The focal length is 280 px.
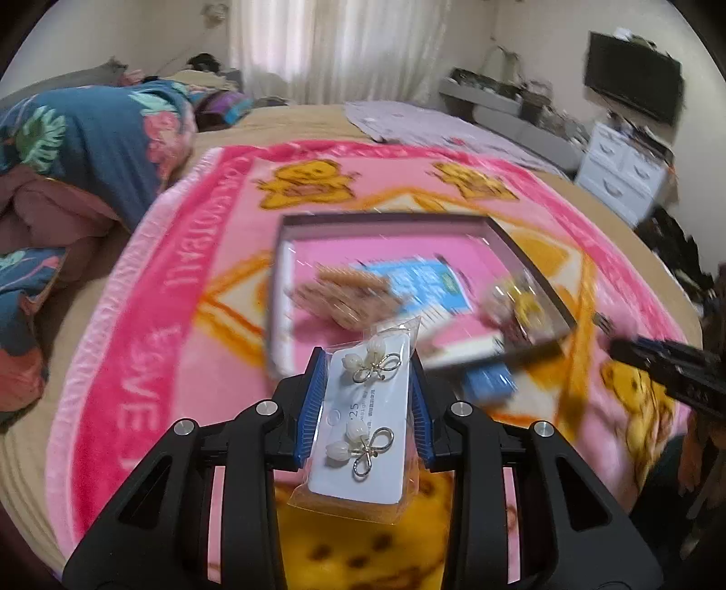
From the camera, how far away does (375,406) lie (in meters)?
0.099

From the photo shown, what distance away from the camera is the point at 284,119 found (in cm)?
101.3

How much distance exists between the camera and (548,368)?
0.235m

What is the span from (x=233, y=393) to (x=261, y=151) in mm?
556

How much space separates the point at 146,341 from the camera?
8.96 inches

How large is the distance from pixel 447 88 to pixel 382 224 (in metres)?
2.871

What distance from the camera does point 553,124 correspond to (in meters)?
1.455

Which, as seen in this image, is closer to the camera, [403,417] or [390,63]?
[403,417]

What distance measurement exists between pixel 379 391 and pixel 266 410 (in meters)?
0.047

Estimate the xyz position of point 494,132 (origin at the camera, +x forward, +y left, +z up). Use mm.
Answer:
(1845, -1086, 1284)

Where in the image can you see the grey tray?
[277,291]

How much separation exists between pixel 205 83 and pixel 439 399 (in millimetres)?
2361

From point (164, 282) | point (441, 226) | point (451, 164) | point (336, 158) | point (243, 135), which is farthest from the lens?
point (243, 135)

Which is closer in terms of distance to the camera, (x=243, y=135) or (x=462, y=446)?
(x=462, y=446)

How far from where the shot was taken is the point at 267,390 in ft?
0.689

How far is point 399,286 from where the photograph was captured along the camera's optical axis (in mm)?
304

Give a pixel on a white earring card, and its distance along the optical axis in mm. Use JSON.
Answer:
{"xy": [363, 431], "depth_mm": 91}

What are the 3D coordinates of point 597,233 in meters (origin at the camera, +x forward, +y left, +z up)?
(0.487, -0.570, 0.135)

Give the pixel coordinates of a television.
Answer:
[635, 91]

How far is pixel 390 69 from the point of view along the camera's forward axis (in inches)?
82.78
